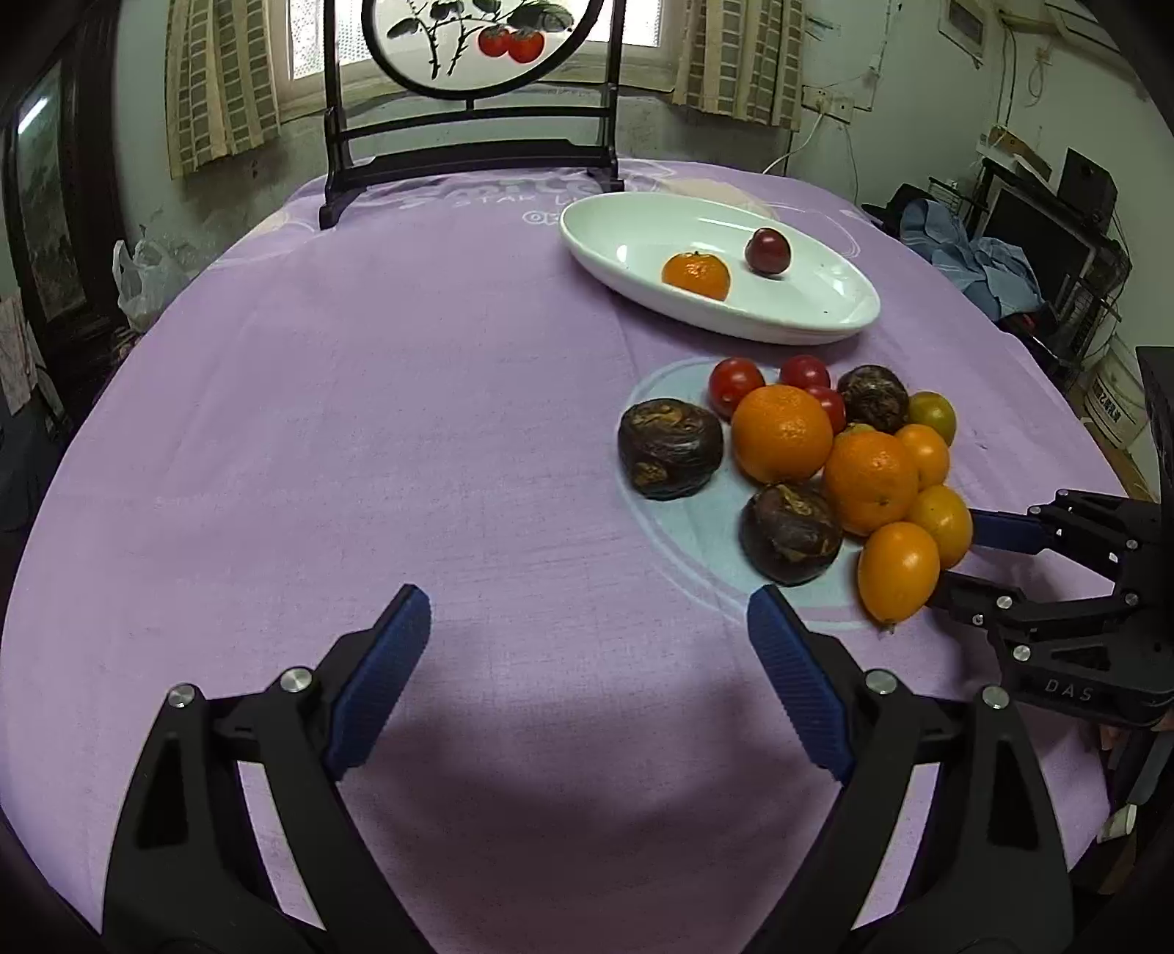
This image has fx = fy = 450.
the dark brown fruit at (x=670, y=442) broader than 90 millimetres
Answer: no
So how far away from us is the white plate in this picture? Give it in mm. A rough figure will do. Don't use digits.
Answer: three hundred forty-seven millimetres
